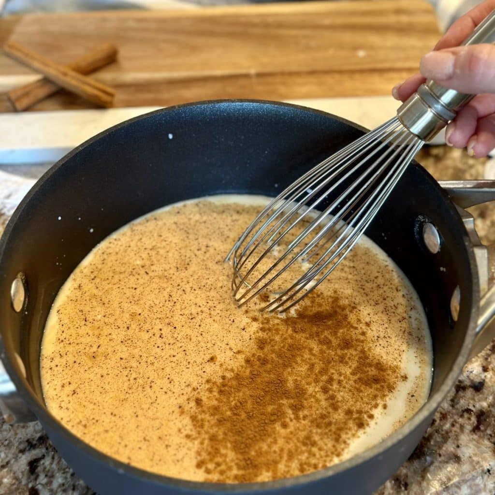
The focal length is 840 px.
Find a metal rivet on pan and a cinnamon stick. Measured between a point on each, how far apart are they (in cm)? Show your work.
Metal rivet on pan: at (455, 303), depth ≈ 37.7 cm
Cinnamon stick: at (62, 75), depth ≈ 52.6 cm
Offset in the image plane ≈ 24.9 cm
Depth offset = 52.6 - 37.7 = 14.9 cm
Total distance = √(offset in the image plane² + depth offset²) = √(24.9² + 14.9²) = 29.0 cm
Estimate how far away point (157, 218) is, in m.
0.464
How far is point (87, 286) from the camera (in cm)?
42.7
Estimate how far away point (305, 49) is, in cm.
57.8
